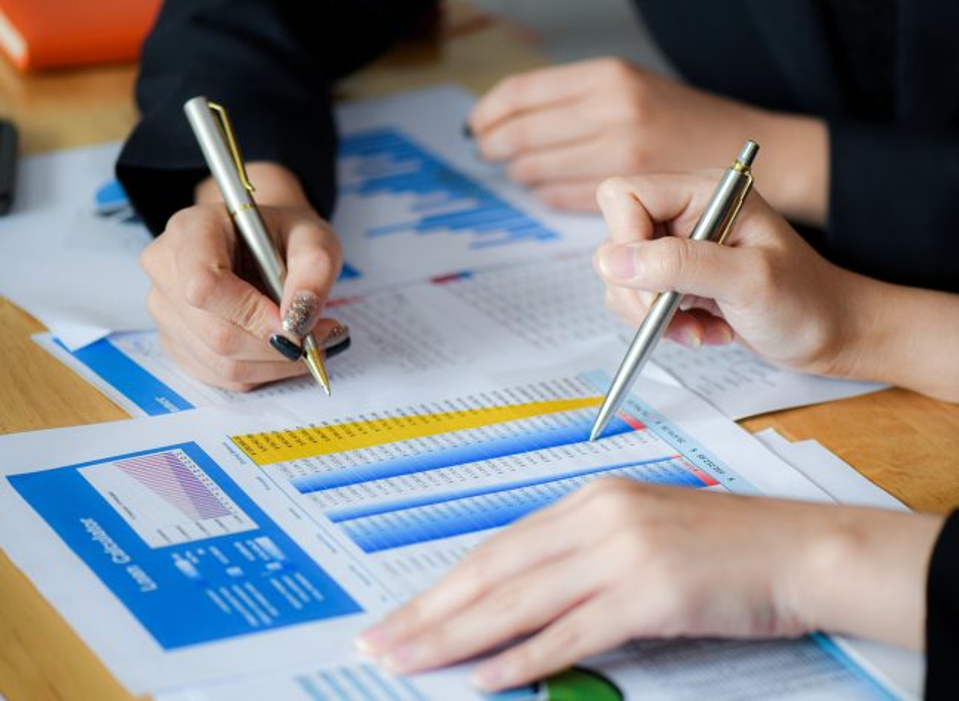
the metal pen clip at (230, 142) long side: 0.04 meters.
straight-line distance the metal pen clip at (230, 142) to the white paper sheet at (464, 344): 0.12 meters.
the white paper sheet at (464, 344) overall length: 0.31 meters.
